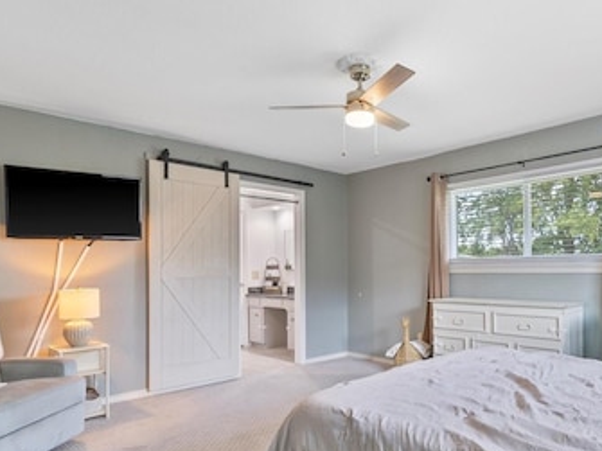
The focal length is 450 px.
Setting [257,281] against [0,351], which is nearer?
[0,351]

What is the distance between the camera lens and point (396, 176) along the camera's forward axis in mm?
5583

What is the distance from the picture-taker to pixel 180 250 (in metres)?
4.78

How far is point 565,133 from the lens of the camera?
3938 millimetres

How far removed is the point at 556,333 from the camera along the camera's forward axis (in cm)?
340

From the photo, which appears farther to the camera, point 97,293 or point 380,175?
point 380,175

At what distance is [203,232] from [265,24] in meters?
2.72

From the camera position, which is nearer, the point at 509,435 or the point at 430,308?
the point at 509,435

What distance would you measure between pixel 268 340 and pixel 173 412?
11.0 feet

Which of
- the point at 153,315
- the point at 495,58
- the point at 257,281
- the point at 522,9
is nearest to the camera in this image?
the point at 522,9

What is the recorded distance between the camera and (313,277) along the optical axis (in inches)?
230

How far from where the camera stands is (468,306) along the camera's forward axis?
13.6 ft

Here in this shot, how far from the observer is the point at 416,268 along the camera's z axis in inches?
206

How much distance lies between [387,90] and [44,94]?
2.71 meters

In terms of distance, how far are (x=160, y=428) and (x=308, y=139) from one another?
2960 millimetres

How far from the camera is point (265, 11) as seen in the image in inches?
98.9

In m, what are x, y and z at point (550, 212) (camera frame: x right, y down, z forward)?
(2.46, -0.12, 4.08)

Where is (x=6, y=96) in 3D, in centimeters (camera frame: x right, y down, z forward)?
(-219, -95, 392)

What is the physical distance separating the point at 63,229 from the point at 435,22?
3287 millimetres

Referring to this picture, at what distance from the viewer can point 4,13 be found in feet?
8.91

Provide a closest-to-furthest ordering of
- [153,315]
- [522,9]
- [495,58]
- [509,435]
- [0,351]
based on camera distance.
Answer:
1. [509,435]
2. [522,9]
3. [495,58]
4. [0,351]
5. [153,315]

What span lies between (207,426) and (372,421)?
2386 mm

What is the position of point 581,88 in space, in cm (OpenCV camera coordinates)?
(212, -102, 319)
